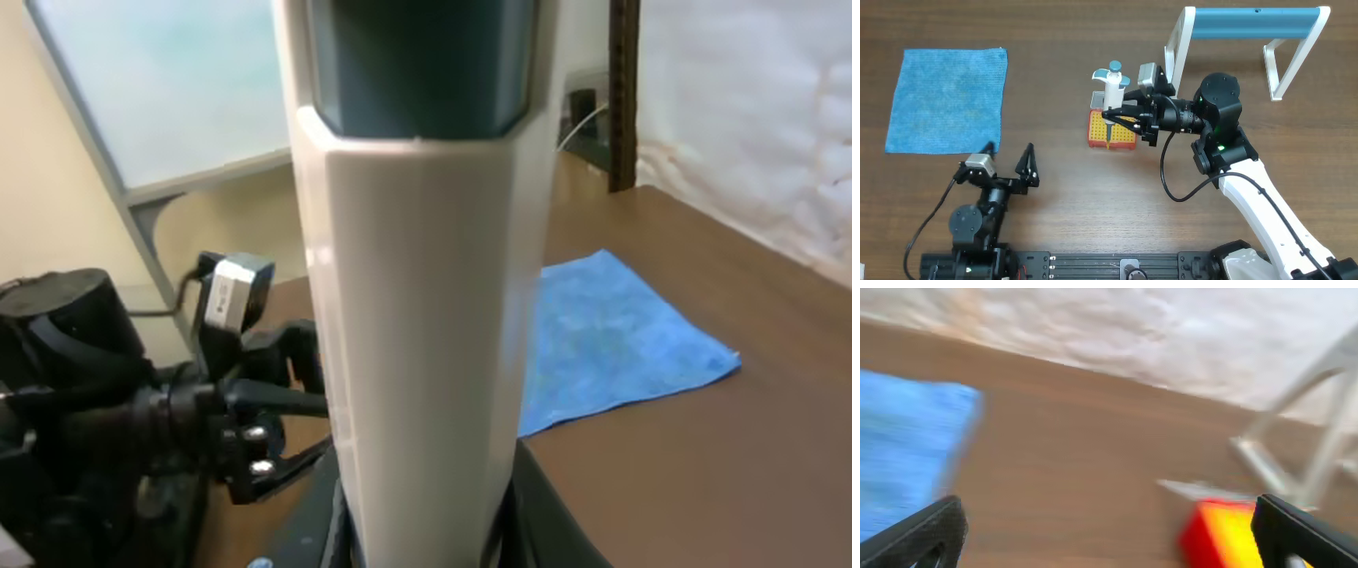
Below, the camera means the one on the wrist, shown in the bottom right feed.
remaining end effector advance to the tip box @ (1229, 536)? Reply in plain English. Measured along the approach axis, the fingertips are short of the tip box @ (1229, 536) by 12.7 cm.
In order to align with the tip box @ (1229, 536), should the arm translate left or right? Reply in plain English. In the photo, the tip box @ (1229, 536) is found to the right of the gripper.
